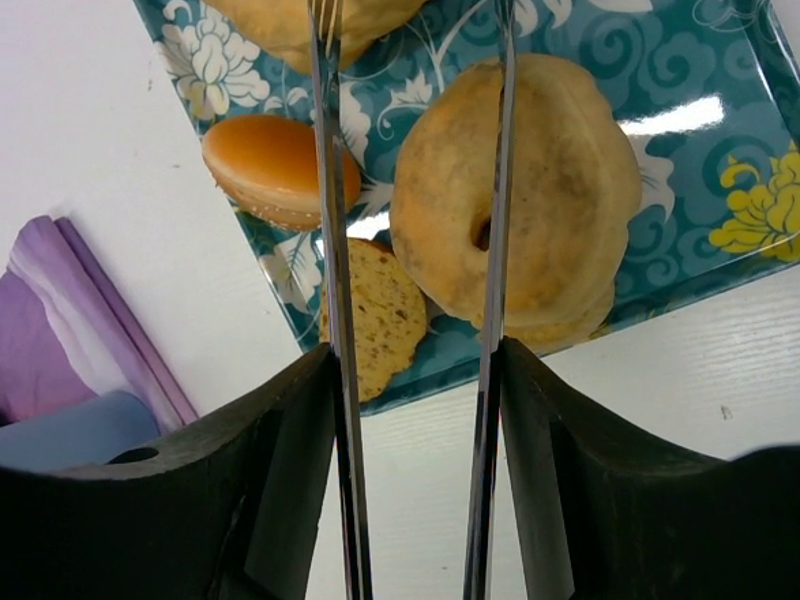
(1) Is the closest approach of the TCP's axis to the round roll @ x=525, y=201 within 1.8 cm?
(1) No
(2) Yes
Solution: 1
